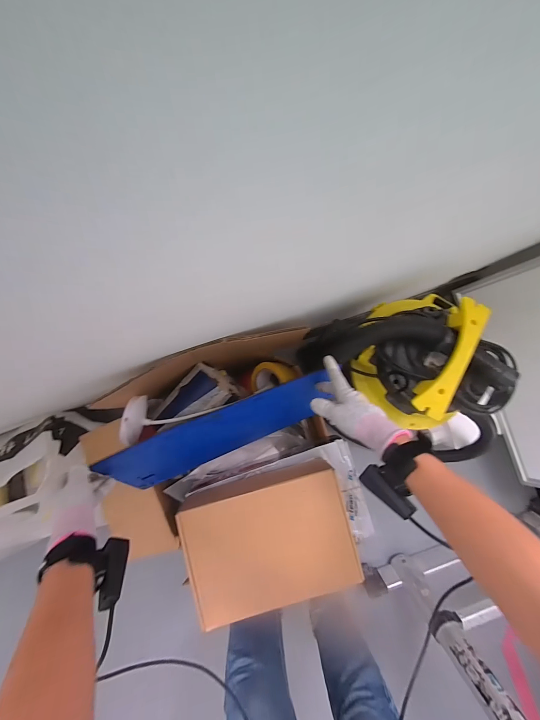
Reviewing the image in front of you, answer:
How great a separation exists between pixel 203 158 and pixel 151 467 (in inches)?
26.63

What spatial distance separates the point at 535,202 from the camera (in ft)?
2.021

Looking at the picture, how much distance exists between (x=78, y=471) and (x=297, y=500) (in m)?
0.343

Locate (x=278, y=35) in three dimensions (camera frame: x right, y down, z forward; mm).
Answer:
(25, -912, 827)

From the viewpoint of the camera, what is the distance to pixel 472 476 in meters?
0.996

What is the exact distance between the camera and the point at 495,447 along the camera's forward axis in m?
0.952

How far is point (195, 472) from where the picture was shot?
2.115ft

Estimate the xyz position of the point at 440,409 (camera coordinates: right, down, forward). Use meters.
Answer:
(0.273, 0.079, 0.471)

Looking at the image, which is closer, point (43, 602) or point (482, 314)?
point (43, 602)

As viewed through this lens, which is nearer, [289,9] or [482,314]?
[482,314]

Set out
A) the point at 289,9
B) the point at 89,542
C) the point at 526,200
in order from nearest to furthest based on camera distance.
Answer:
the point at 89,542 → the point at 526,200 → the point at 289,9

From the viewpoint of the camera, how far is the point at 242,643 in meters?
0.577

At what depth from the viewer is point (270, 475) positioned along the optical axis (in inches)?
21.71

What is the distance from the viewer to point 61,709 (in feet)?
0.708

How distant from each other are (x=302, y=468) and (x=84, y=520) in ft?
1.143

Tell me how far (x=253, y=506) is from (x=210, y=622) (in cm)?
17.9

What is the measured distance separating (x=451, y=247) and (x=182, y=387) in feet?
2.586

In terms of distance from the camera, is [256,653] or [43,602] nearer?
[43,602]

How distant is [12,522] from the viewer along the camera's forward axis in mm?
581

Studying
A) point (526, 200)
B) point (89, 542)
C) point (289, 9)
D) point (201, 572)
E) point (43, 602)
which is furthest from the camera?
point (289, 9)

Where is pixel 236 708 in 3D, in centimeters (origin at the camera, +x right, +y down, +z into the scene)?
(-5.2, 53.8, 45.5)

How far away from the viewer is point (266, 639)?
0.558 m

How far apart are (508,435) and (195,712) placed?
3.839 feet
